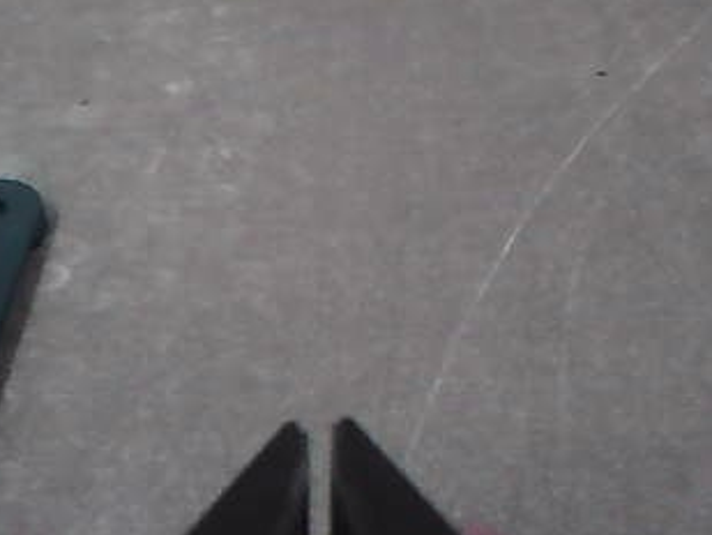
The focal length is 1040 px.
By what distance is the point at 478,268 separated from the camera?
34.0 cm

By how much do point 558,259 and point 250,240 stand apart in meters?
0.103

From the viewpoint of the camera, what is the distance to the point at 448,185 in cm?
37.9

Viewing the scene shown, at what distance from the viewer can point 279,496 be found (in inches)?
4.01

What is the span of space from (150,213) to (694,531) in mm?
207

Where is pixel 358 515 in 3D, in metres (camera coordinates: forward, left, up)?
(0.099, 0.000, -0.023)

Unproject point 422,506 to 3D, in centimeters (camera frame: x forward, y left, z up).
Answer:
(10.1, -0.6, -2.3)

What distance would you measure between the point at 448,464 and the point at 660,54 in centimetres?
26.2

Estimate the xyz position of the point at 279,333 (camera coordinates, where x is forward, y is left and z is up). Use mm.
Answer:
(315, 23, -20)

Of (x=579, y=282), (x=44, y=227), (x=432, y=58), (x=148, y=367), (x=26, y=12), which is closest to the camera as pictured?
(x=148, y=367)

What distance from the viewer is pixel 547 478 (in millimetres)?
270

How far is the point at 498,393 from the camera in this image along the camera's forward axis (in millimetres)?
295

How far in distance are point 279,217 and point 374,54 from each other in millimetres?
135

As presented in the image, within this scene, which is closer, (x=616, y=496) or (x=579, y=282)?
(x=616, y=496)

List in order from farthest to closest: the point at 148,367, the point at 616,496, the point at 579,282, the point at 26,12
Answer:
the point at 26,12 > the point at 579,282 > the point at 148,367 > the point at 616,496

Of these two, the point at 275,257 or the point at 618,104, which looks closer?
the point at 275,257

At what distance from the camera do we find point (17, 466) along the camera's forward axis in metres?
0.275

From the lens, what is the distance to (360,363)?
30.5 centimetres

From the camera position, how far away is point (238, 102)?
43.3 centimetres

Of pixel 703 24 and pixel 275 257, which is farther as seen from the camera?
pixel 703 24

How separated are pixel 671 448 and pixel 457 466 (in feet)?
0.185

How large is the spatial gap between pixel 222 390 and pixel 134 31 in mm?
257

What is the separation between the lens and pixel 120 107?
0.433 m
